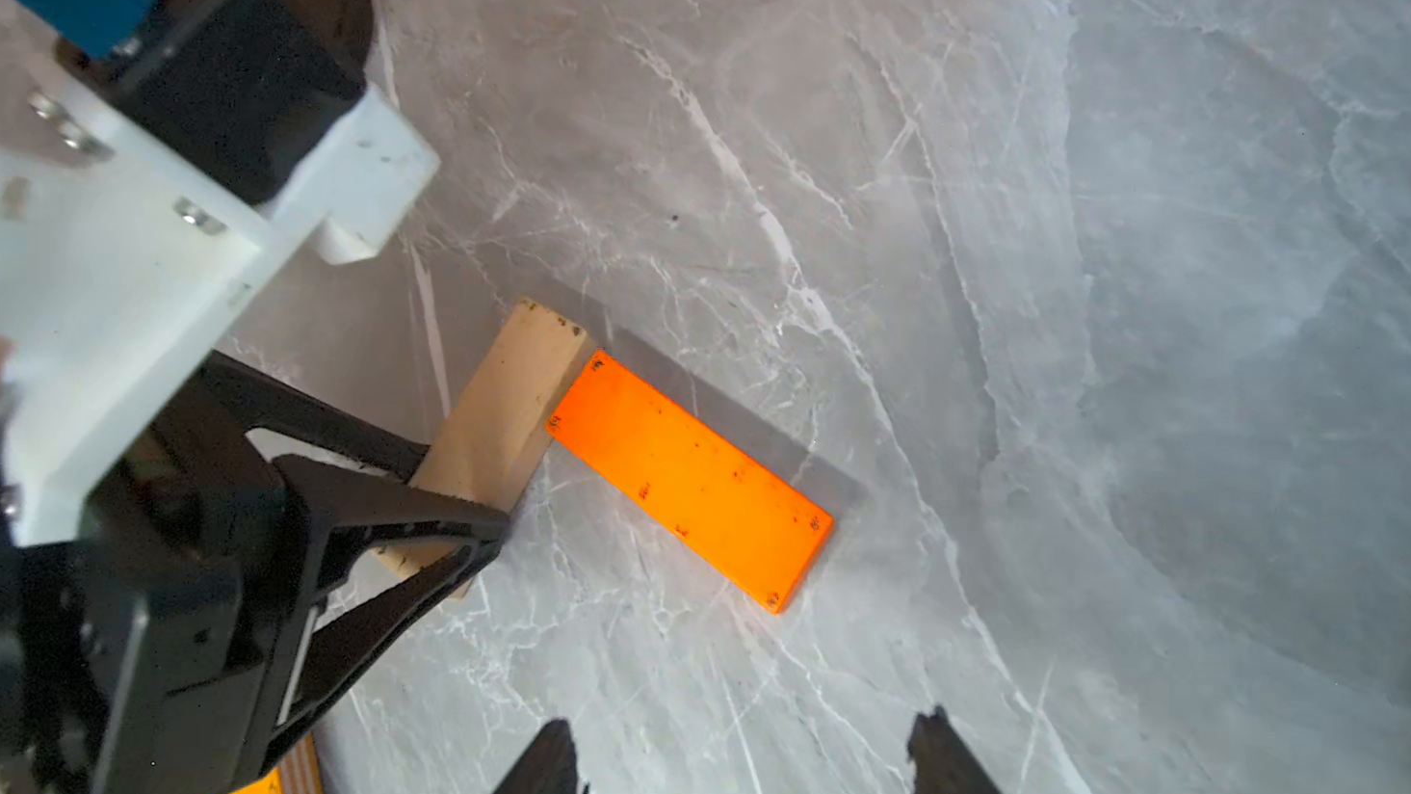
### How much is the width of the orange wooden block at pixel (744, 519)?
2.8 centimeters

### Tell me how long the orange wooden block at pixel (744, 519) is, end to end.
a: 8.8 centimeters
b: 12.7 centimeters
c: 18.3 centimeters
a

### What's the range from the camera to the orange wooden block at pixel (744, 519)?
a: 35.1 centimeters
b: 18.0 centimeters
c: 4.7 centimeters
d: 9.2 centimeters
b

